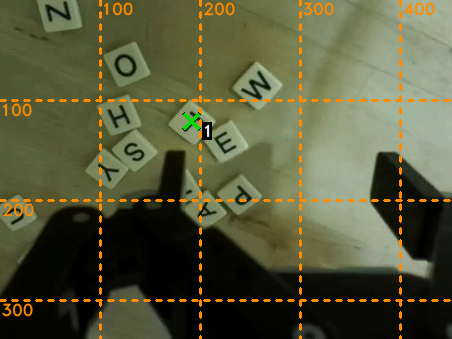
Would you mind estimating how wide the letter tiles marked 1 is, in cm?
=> 1.9
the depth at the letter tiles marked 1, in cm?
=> 23.3
